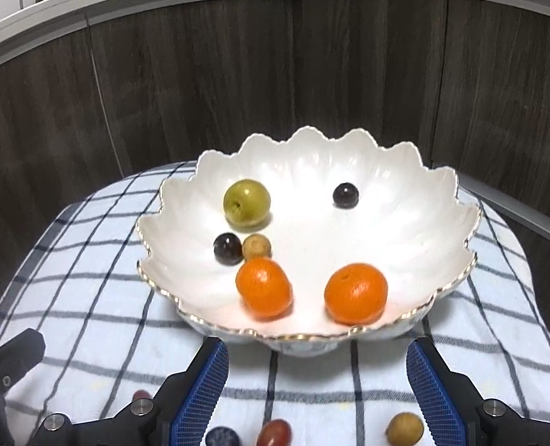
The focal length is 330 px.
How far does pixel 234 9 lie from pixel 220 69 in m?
0.136

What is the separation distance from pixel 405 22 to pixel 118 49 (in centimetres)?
49.8

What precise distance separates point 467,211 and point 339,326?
0.141 metres

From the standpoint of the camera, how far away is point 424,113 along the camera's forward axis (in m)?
0.508

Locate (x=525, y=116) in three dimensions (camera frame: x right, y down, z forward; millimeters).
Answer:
(357, -168, 357)

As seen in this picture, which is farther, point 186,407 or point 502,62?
point 502,62

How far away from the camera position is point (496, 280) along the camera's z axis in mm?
243

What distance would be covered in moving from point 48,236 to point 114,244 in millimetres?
127

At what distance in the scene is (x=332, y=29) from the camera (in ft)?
1.914

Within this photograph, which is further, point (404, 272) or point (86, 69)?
point (86, 69)

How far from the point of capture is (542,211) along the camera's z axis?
389mm

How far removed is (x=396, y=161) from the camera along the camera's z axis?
327mm

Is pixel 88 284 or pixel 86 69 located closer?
pixel 88 284

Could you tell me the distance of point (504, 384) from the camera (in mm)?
164

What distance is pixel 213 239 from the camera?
322mm

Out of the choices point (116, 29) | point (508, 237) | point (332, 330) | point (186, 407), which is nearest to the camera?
point (186, 407)

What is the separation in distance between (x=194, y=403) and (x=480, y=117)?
0.534 m

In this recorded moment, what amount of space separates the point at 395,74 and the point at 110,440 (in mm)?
617

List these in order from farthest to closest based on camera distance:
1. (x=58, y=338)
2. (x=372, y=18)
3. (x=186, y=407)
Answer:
(x=372, y=18) → (x=58, y=338) → (x=186, y=407)

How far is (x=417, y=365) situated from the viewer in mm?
95

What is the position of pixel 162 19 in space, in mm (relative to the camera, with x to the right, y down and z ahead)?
(-221, -382, 502)

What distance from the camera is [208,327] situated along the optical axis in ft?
0.561

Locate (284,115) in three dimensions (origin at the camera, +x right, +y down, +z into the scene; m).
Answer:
(0.018, -0.269, 0.787)
